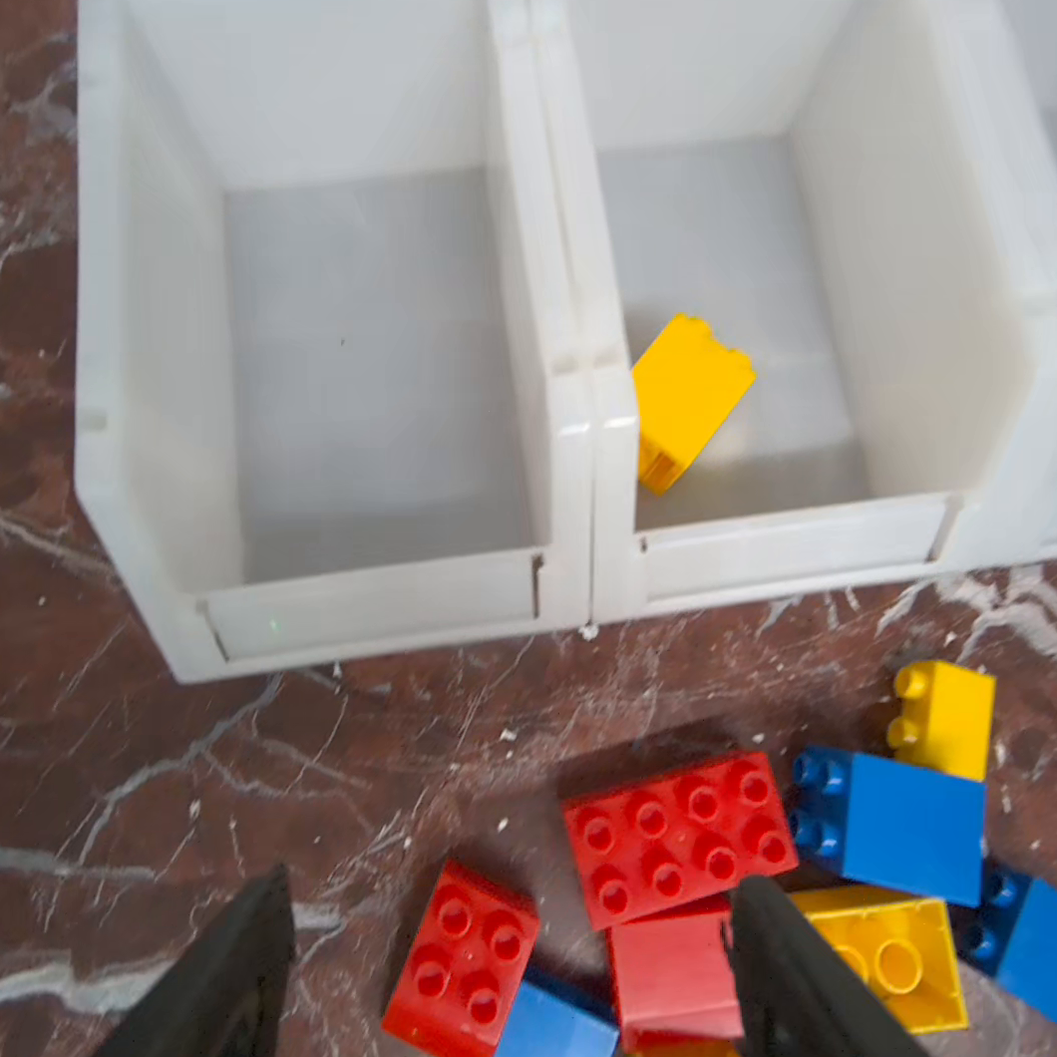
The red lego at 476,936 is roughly three centimetres across.
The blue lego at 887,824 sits nineteen centimetres from the camera.
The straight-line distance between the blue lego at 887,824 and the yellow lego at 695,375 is thirteen centimetres.
